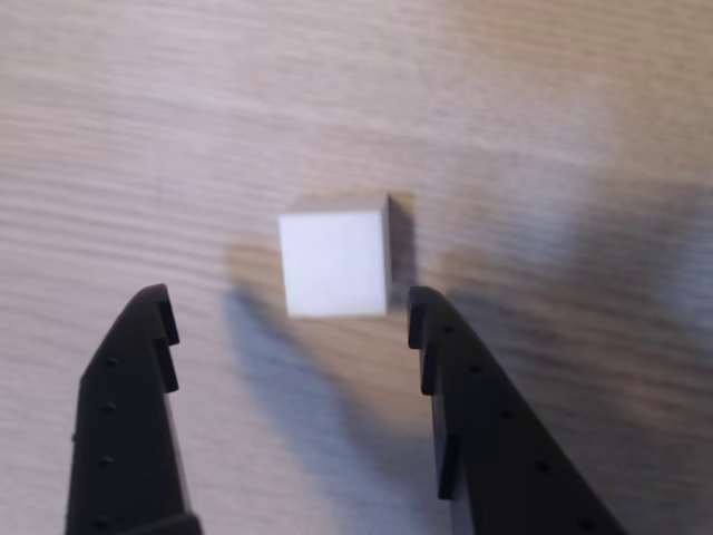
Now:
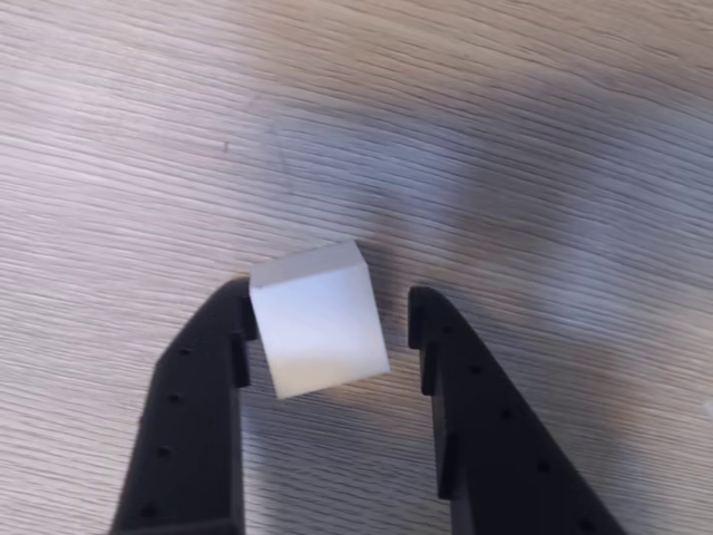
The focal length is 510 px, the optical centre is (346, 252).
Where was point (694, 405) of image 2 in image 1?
out of view
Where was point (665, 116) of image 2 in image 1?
out of view
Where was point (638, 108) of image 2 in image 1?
out of view
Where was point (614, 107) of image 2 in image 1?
out of view
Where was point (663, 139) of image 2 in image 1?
out of view
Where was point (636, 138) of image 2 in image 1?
out of view
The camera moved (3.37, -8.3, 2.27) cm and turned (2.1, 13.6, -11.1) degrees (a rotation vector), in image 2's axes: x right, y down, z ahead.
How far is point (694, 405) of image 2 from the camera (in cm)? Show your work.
Same point in image 1: out of view, so can't triangulate
Depth by eye ≈ 14.1 cm
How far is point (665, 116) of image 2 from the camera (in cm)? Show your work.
Same point in image 1: out of view, so can't triangulate
Depth by eye ≈ 13.2 cm
